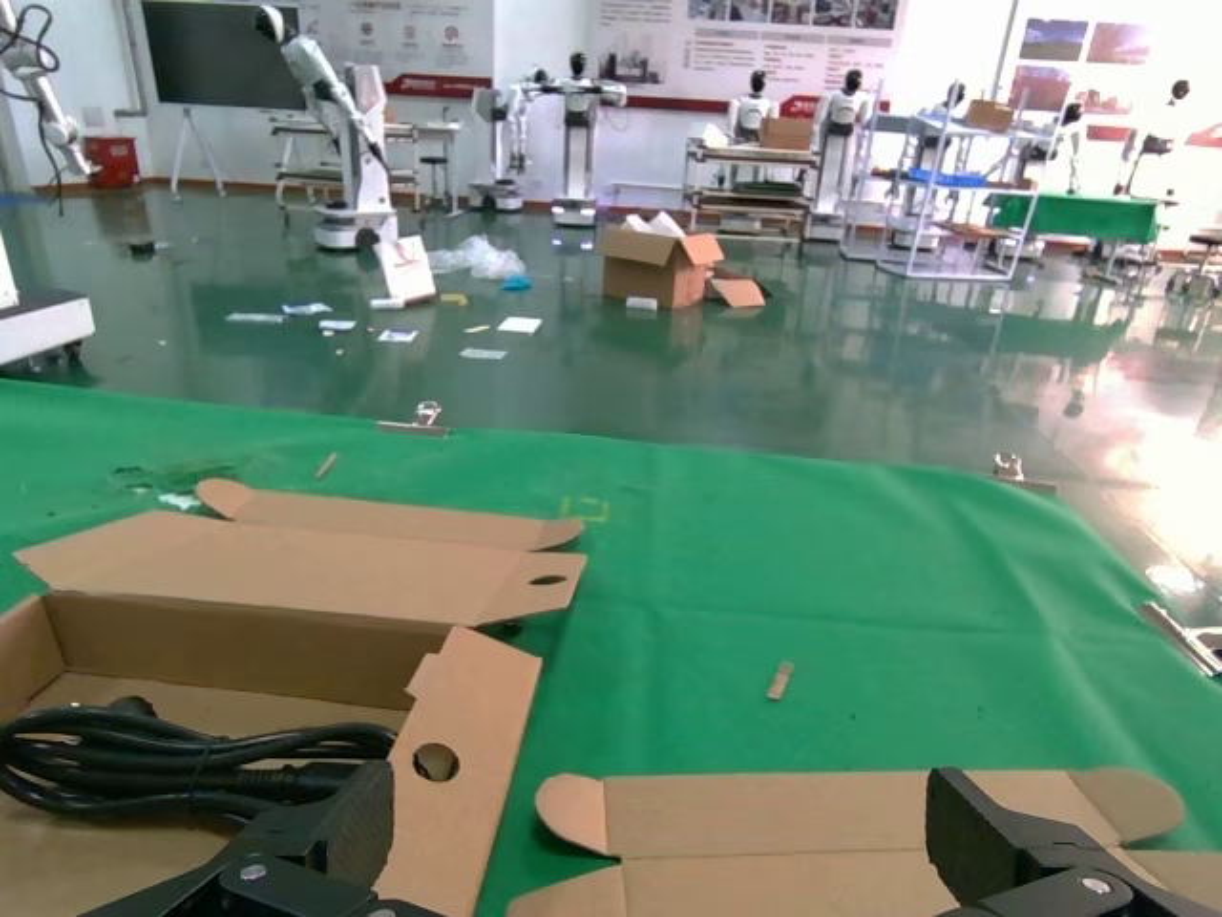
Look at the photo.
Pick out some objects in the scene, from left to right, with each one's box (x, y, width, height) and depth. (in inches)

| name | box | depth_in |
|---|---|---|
| open brown cardboard box | [0, 481, 584, 436] | 15.6 |
| black power cable | [0, 697, 395, 124] | 13.0 |
| green covered table | [0, 382, 1222, 533] | 20.1 |
| red box | [84, 138, 57, 51] | 212.9 |
| clear plastic bag | [428, 235, 97, 46] | 182.9 |
| open brown cardboard box | [510, 770, 712, 147] | 13.4 |
| small brown cardboard piece | [598, 225, 126, 84] | 158.7 |
| metal rack cart | [684, 139, 135, 104] | 207.0 |
| small brown cardboard piece | [708, 277, 58, 32] | 166.9 |
| small brown cardboard piece | [760, 117, 53, 34] | 200.3 |
| metal rack cart | [838, 105, 71, 157] | 214.0 |
| metal rack cart | [873, 111, 187, 172] | 206.6 |
| green covered table | [993, 193, 166, 52] | 180.0 |

